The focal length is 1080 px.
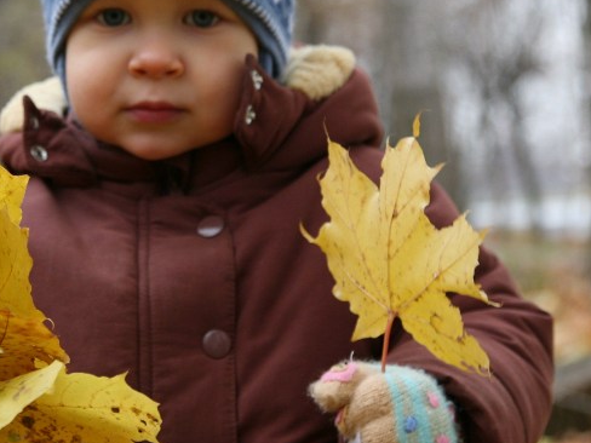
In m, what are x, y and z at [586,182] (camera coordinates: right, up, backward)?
(7.95, 1.13, -31.12)

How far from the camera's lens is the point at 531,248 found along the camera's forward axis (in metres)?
19.9

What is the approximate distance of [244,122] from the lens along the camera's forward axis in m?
1.35

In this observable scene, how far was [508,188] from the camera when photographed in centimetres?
4384

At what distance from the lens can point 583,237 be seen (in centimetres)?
2748

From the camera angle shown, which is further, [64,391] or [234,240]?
[234,240]

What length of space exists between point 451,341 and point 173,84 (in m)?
0.50

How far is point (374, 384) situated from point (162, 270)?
1.13 ft

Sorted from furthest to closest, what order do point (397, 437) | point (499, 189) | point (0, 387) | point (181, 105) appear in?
point (499, 189) > point (181, 105) > point (397, 437) > point (0, 387)

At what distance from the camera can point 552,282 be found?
840cm

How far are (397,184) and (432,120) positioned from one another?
21.5 feet

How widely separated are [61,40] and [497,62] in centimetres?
2521

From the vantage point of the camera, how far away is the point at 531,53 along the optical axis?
2560cm

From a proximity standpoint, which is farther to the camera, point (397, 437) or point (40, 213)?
point (40, 213)

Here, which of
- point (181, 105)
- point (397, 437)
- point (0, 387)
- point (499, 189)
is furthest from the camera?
point (499, 189)

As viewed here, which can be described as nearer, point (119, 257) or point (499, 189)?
point (119, 257)

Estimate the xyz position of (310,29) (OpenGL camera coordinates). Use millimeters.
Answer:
(213, 2744, -15471)

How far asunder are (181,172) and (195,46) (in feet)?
0.57

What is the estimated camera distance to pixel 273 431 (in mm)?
1316

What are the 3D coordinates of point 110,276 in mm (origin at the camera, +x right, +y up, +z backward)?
(-232, -70, -1350)

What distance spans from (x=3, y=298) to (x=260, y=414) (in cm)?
51

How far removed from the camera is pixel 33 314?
2.90 ft

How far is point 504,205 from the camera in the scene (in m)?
38.4
